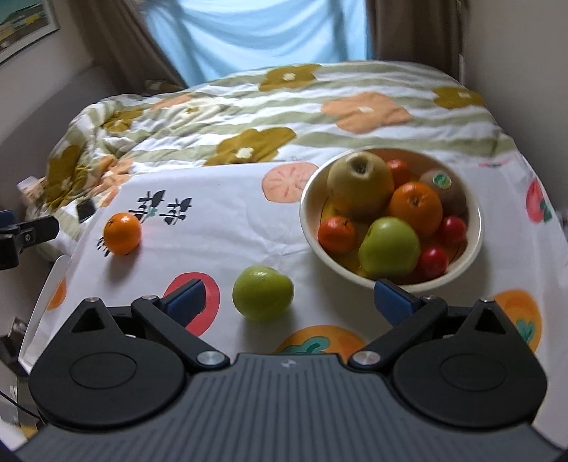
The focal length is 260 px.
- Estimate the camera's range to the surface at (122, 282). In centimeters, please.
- 30.1 cm.
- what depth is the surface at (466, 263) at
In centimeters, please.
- Roughly 19.9 cm.
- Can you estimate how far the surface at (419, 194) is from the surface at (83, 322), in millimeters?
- It comes to 267 mm.
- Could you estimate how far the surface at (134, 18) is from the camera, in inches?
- I'd estimate 41.8 in.
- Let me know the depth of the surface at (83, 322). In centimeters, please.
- I'd say 6.4 cm.
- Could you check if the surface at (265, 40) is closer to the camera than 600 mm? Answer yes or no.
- no
